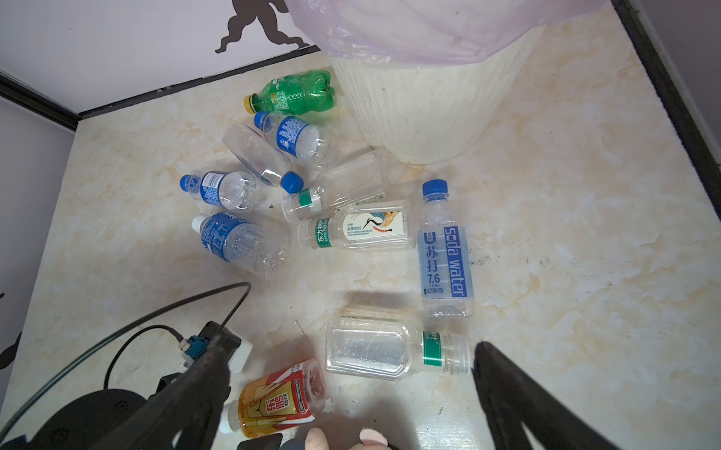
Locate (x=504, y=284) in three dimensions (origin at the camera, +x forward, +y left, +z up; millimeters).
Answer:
(321, -196, -84)

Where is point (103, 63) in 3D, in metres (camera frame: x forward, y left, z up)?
(0.537, 0.526, 0.300)

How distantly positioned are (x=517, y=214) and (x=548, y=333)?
13.8 centimetres

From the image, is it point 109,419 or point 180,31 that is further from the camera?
point 180,31

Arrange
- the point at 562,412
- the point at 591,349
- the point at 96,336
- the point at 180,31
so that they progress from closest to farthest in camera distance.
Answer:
the point at 562,412
the point at 591,349
the point at 96,336
the point at 180,31

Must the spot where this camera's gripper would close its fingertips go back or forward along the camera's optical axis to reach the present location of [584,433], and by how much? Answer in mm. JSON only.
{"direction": "back", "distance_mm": 38}

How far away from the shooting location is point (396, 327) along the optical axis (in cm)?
29.1

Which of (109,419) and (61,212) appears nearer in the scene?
(109,419)

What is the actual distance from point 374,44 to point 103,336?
2.003 feet

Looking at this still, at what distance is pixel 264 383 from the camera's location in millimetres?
313

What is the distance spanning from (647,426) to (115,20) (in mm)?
938

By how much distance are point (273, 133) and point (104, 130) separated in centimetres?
49.7

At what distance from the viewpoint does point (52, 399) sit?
435 mm

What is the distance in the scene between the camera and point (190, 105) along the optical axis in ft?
1.788

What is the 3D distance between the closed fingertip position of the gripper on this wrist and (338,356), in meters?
0.223

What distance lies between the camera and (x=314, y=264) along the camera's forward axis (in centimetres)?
38.7

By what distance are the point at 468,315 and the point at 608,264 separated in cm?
18.8

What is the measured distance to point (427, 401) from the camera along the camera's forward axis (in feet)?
1.009

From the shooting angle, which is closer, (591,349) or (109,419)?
(109,419)

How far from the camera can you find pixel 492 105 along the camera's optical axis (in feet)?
0.946

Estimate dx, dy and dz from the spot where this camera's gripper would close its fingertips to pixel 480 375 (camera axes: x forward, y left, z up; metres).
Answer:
(-0.003, -0.048, -0.005)

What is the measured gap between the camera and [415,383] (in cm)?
31.5

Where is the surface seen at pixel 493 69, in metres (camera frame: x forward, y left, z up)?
(0.219, -0.125, 0.117)

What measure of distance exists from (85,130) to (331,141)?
0.653m

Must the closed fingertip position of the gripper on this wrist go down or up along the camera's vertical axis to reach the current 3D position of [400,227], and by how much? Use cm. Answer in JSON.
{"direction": "up", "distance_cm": 3.5}

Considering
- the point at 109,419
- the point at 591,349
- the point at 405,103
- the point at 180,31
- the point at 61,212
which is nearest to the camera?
the point at 109,419

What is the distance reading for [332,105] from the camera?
0.439 meters
